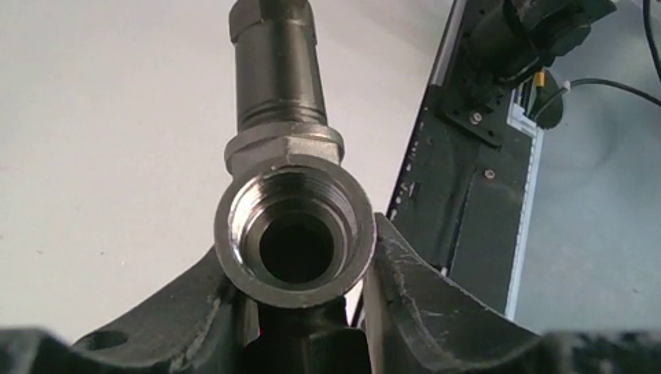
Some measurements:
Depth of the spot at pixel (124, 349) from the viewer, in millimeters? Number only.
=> 70
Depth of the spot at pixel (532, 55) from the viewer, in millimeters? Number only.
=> 526
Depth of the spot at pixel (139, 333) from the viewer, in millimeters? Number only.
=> 77
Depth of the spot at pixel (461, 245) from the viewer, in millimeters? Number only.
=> 494
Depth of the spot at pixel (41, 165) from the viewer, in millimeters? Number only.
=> 377
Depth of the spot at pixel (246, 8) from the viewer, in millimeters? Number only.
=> 145
